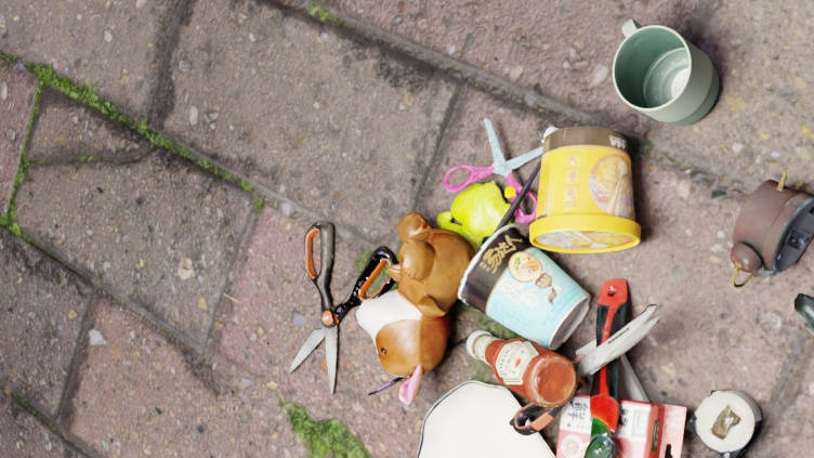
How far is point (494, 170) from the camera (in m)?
1.135
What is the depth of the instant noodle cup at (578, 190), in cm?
106.6
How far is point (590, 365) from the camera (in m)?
1.053
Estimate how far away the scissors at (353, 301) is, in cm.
128.8
